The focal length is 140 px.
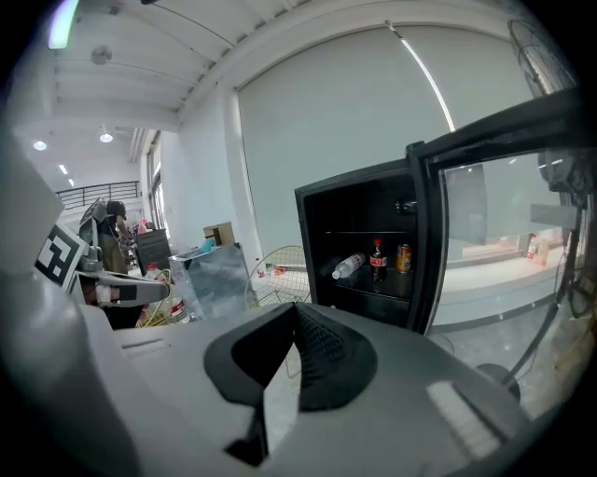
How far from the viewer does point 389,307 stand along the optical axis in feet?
1.751

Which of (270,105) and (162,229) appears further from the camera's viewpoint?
(162,229)

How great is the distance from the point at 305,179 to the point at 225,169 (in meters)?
0.772

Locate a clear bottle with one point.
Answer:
[349, 266]

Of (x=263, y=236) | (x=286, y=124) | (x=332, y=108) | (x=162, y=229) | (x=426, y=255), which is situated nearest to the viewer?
(x=426, y=255)

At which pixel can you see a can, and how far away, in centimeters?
[403,259], 46.6 centimeters

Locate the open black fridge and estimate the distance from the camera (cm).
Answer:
(312, 245), 48.2 cm

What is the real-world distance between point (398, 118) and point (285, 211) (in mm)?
1094

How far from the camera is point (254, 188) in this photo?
1.328 metres

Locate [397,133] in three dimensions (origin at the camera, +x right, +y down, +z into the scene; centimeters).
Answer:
(65.3, -64.5, 66.7)

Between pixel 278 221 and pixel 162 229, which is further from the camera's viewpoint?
pixel 162 229

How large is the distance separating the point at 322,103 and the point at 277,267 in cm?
153.1

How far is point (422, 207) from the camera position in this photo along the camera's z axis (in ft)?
0.601

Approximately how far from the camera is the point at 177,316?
105.6 cm

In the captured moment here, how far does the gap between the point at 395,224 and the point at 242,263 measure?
1203 mm

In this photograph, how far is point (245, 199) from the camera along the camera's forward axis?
1.341 metres

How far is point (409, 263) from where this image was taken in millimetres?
455

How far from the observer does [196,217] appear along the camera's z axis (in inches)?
64.09

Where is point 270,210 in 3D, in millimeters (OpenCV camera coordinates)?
(-223, -230, 1286)

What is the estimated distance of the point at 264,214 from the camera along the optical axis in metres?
1.336
